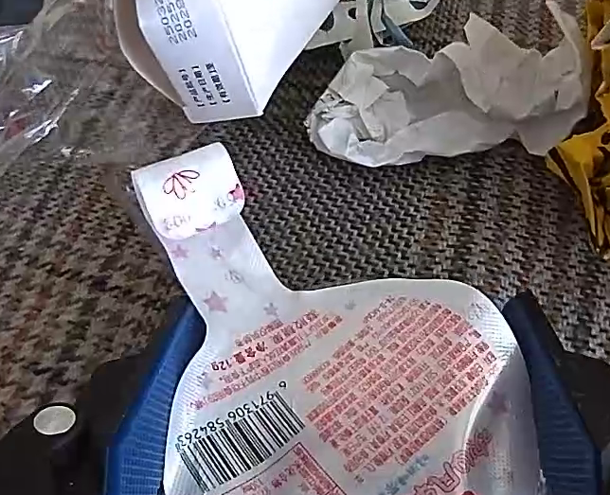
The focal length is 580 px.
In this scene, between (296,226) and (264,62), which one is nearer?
(264,62)

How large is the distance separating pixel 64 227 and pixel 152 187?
0.061 m

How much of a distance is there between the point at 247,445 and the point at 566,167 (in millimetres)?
96

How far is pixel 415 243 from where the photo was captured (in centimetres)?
14.4

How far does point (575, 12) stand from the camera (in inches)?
6.87

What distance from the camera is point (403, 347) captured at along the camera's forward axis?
0.106 m

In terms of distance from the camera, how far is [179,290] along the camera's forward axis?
0.147 m

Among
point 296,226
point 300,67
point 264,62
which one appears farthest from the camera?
point 300,67

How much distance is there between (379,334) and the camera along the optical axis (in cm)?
10.8

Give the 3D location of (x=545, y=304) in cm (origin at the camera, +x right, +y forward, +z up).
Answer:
(5.6, 13.0, -1.5)

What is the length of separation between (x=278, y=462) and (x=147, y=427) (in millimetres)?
24

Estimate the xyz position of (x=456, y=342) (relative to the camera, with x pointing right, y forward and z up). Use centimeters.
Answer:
(2.7, 10.4, -1.8)

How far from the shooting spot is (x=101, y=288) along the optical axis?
0.496 feet

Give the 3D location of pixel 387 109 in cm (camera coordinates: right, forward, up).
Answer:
(2.2, 15.0, 3.6)

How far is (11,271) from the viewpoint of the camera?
0.157m

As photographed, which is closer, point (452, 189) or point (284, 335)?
point (284, 335)

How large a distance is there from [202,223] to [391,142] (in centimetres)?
5.8

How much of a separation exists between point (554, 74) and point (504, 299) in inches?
2.32

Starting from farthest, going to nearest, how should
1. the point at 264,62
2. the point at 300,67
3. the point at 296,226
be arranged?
the point at 300,67, the point at 296,226, the point at 264,62

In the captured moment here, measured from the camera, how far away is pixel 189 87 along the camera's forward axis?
134 millimetres

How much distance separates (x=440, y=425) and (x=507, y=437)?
1.2 cm

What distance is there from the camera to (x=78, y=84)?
0.600 feet

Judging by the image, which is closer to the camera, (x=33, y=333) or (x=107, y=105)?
(x=33, y=333)
